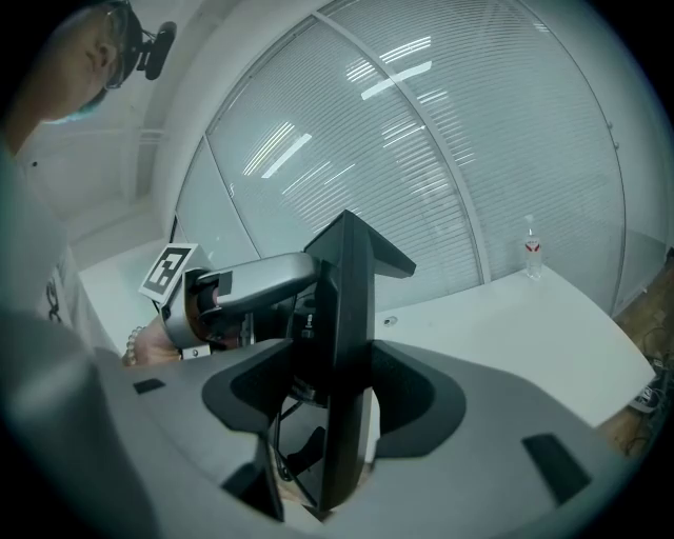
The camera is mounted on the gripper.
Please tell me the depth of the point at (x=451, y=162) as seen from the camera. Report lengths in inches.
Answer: ~16.9 in
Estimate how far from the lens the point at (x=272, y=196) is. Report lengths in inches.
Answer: ~30.8 in
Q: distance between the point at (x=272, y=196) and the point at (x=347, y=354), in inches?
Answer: ~34.9 in
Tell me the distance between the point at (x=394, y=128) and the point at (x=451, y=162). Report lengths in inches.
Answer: ~9.9 in
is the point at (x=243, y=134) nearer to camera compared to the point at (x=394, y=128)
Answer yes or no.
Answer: No
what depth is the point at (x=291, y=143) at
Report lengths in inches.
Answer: ~25.1 in
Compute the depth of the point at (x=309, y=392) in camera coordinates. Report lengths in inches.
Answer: ~3.9 in
